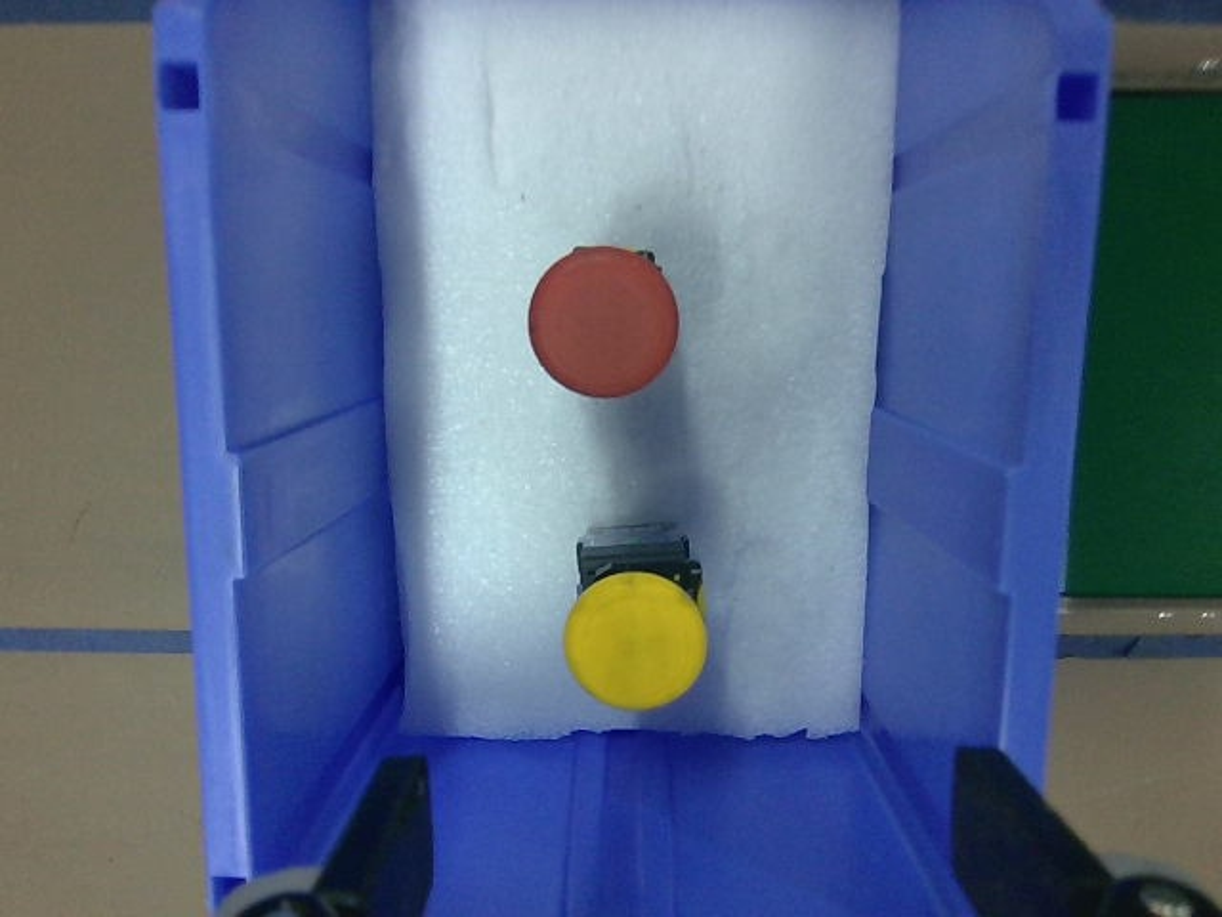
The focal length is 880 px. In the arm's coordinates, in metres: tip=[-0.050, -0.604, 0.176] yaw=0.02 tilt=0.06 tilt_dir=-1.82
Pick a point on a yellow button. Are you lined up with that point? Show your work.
Yellow button: pixel (634, 635)
Spot straight below the gripper: (667, 636)
Gap right in the picture: about -0.009 m
Gap up in the picture: about 0.000 m
Picture right, in the arm's axes = (cos(yaw), sin(yaw)) = (cos(0.02), sin(0.02)) = (1.000, 0.020)
Picture up, in the arm's axes = (-sin(yaw), cos(yaw)) = (-0.020, 1.000)
Move = gap right * picture right + gap up * picture up = -0.009 * (1.000, 0.020) + 0.000 * (-0.020, 1.000) = (-0.009, 0.000) m
Goal = tip + move = (-0.050, -0.604) + (-0.009, 0.000) = (-0.059, -0.604) m
Length of the move = sqrt((-0.009)^2 + 0.000^2) = 0.009 m
Lined up (within 0.02 m)? 0.009 < 0.02, so yes
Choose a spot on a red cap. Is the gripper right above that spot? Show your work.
Red cap: pixel (604, 314)
Spot straight below the gripper: (667, 636)
Gap right in the picture: about -0.015 m
Gap up in the picture: about 0.083 m
Picture right, in the arm's axes = (cos(yaw), sin(yaw)) = (cos(0.02), sin(0.02)) = (1.000, 0.020)
Picture up, in the arm's axes = (-sin(yaw), cos(yaw)) = (-0.020, 1.000)
Move = gap right * picture right + gap up * picture up = -0.015 * (1.000, 0.020) + 0.083 * (-0.020, 1.000) = (-0.017, 0.083) m
Goal = tip + move = (-0.050, -0.604) + (-0.017, 0.083) = (-0.067, -0.521) m
Length of the move = sqrt((-0.017)^2 + 0.083^2) = 0.085 m
Lined up (within 0.02 m)? 0.085 >= 0.02, so no
